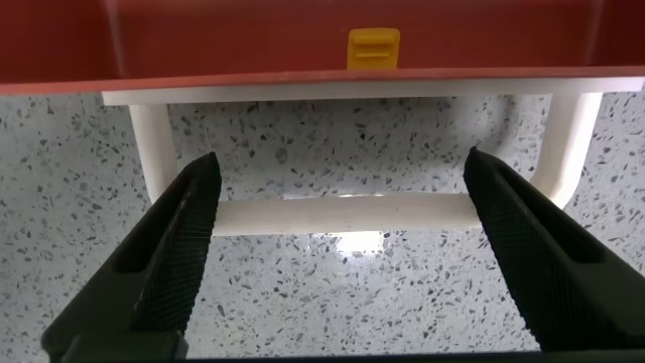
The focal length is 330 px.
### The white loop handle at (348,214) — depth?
12.2 centimetres

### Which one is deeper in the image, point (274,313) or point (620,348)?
Point (274,313)

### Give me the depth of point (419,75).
7.8 centimetres

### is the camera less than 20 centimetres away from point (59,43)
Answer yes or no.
Yes

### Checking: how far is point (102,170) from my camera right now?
14.8 centimetres

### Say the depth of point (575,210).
15.6 centimetres

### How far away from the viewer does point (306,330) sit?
17.7 centimetres

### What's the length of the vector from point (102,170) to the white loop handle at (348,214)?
11.4 centimetres

